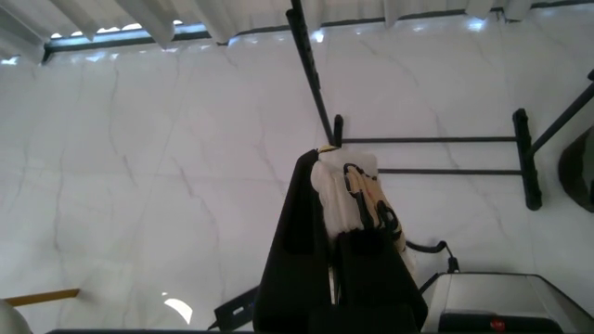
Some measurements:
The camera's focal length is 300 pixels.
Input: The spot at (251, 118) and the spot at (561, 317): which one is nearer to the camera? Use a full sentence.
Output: The spot at (251, 118) and the spot at (561, 317) differ in depth, and the closer of them is the spot at (561, 317).
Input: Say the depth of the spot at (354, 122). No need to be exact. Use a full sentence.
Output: By my estimate, the spot at (354, 122) is 1.4 m from the camera.
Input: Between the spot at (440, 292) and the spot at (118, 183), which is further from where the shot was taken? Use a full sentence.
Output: Seen from the camera, of the spot at (118, 183) and the spot at (440, 292) the further one is the spot at (118, 183).
